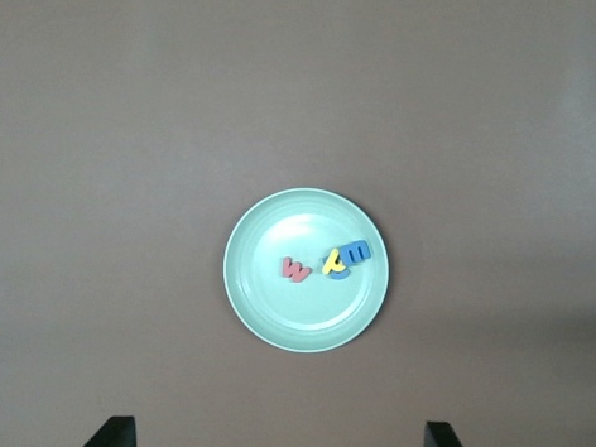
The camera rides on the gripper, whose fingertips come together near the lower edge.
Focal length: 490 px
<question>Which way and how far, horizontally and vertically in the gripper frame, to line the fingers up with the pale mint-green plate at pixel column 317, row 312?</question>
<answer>1.6 centimeters to the right and 4.2 centimeters down.</answer>
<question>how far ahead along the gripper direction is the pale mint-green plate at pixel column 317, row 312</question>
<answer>Around 44.5 centimeters.</answer>
